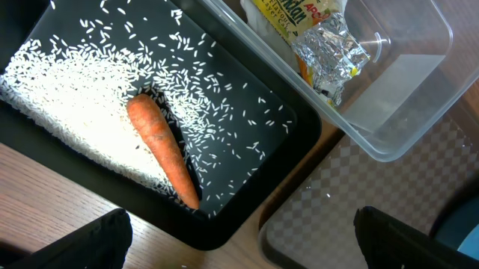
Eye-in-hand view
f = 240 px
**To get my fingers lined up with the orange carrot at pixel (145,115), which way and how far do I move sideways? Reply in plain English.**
Seen from the wrist camera, the orange carrot is offset from the fingertips by 9 cm left.

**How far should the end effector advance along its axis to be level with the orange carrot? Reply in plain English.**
The gripper's remaining advance to be level with the orange carrot is 13 cm.

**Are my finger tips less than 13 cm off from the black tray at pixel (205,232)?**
No.

